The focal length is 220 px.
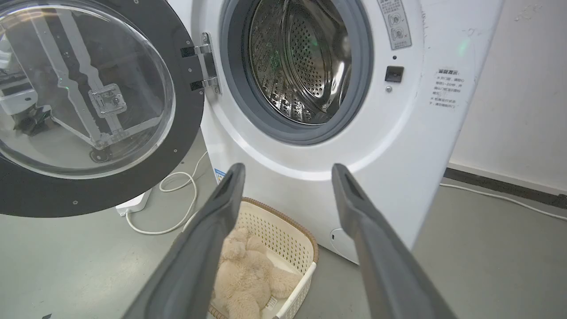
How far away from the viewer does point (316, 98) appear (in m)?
0.81

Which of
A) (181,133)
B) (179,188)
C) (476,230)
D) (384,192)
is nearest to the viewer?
(384,192)

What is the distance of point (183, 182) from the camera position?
36.66 inches

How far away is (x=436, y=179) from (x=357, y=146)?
133mm

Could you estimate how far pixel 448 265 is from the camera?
1.785 feet

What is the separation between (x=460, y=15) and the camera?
0.743ft

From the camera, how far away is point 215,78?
537 millimetres

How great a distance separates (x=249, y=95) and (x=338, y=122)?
255mm

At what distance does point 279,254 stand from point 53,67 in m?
0.61

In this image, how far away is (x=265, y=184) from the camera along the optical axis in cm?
60.0

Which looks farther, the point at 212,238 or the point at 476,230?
the point at 476,230

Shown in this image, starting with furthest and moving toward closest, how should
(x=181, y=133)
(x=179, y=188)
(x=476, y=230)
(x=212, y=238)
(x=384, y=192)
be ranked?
(x=179, y=188) > (x=476, y=230) > (x=181, y=133) > (x=384, y=192) > (x=212, y=238)

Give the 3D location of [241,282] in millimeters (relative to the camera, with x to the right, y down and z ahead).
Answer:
(-86, 259, 445)

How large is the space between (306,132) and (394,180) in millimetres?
188

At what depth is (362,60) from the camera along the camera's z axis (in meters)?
0.32

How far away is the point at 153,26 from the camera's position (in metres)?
0.41

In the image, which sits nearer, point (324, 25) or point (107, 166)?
point (107, 166)

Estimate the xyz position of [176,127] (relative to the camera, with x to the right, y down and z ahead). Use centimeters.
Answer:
(-25.2, -6.9, 51.3)

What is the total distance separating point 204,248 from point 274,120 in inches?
19.22

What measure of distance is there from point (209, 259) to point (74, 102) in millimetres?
483

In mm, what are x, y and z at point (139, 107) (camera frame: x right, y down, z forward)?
(-298, -103, 448)

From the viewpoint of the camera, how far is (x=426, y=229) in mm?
638

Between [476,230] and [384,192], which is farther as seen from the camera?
[476,230]
